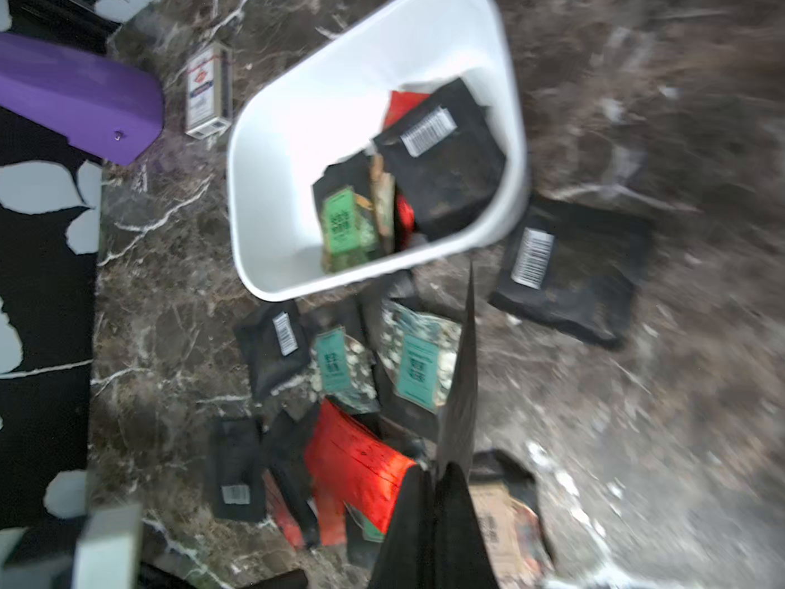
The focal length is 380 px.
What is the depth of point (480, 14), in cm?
22.4
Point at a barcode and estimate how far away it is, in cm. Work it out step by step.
Position in the image: (435, 126)
Edges: (407, 148), (450, 115)
Span in the image = sqrt((450 - 407)**2 + (148 - 115)**2) = 54 px
Physical span ~ 3.8 cm
Depth = focal length * physical span / span in the image = 380 * 3.8 / 54 = 26.7 cm
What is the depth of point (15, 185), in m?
0.519
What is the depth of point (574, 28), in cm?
25.8
